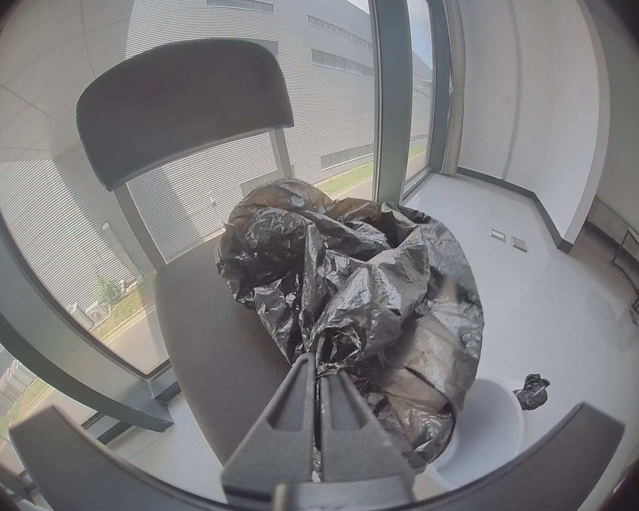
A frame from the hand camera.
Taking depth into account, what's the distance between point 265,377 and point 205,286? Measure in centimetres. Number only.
15.5
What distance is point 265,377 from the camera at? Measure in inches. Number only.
5.8
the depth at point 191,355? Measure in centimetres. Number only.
16.1
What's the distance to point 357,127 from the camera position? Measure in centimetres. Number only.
81.3
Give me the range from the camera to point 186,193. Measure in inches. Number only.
12.6
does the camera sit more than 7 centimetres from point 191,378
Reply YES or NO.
YES
